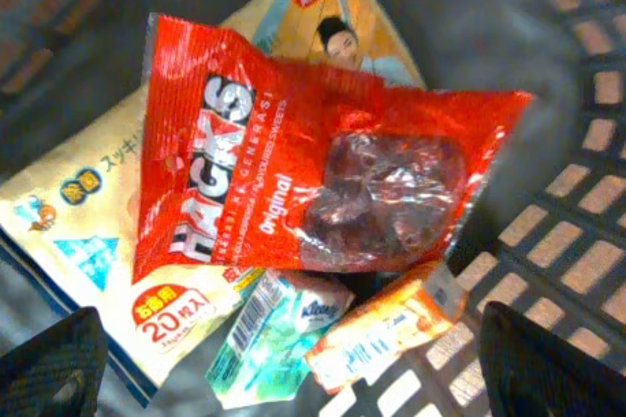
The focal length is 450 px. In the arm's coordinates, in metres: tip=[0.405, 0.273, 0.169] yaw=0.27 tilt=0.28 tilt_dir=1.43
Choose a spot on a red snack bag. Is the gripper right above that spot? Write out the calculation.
Red snack bag: pixel (316, 168)
Where the gripper would land: (266, 202)
Gap right in the image ≈ 0.021 m
Gap up in the image ≈ 0.015 m
Image right, in the arm's axes = (cos(yaw), sin(yaw)) = (cos(0.27), sin(0.27)) = (0.964, 0.267)
Image up, in the arm's axes = (-sin(yaw), cos(yaw)) = (-0.267, 0.964)
Move = gap right · image right + gap up · image up = 0.021 · (0.964, 0.267) + 0.015 · (-0.267, 0.964) = (0.016, 0.020) m
Goal = tip + move = (0.405, 0.273) + (0.016, 0.020) = (0.421, 0.293) m
Distance to move = √(0.016² + 0.020²) = 0.026 m
Lined up (within 0.02 m)? 0.026 ≥ 0.02, so no
